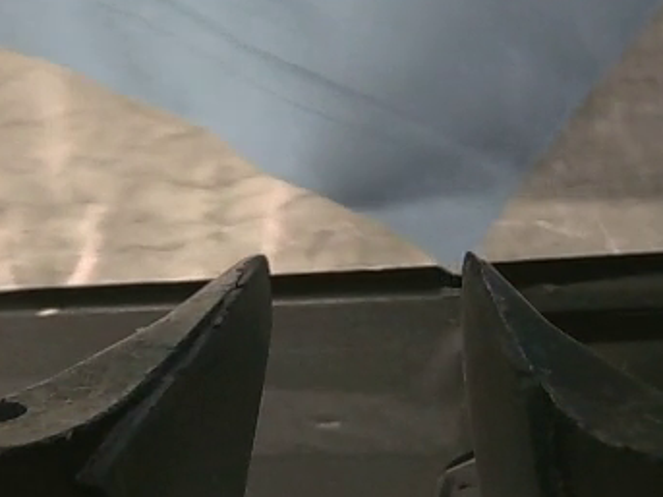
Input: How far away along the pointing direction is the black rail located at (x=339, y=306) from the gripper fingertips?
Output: 0.017 m
